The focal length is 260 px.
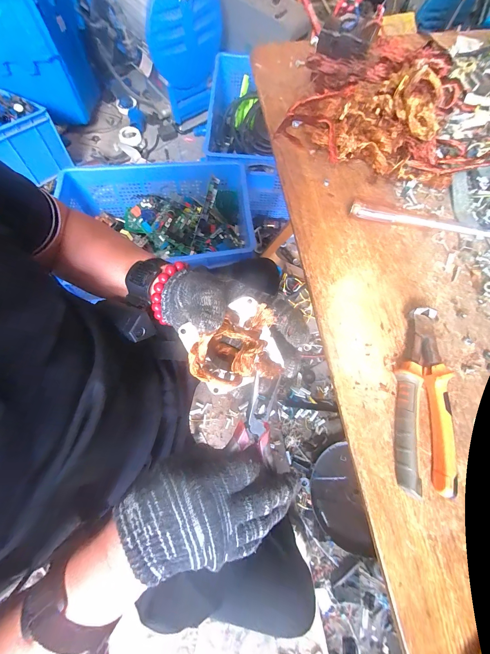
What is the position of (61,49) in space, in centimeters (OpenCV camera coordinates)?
(-80.2, -121.0, 111.4)

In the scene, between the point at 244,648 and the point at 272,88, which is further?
the point at 244,648

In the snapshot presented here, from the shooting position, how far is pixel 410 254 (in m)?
0.355

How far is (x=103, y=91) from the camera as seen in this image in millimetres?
1444

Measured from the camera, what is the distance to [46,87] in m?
1.126

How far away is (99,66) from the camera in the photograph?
1.276 m

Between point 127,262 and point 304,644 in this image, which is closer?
point 127,262

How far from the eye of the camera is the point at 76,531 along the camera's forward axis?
22.9cm

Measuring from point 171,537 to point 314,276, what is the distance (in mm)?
313

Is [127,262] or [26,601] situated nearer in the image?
[26,601]

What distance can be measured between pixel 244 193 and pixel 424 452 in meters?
0.928

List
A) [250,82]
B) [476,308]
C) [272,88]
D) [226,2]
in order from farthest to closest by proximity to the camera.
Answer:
[226,2], [250,82], [272,88], [476,308]

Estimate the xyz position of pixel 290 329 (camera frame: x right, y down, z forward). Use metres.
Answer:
(0.044, 0.003, 0.245)

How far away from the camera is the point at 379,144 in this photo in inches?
14.80

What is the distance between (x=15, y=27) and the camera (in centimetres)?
99.3

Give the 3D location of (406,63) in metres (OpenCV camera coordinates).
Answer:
(0.222, -0.362, 0.351)

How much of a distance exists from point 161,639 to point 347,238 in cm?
116.9

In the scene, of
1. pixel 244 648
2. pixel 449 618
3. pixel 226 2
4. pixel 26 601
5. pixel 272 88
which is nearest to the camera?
pixel 26 601

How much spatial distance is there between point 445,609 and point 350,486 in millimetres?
734

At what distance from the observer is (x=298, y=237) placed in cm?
36.6

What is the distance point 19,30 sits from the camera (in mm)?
997

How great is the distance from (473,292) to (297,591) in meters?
0.500

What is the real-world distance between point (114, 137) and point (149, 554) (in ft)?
5.646
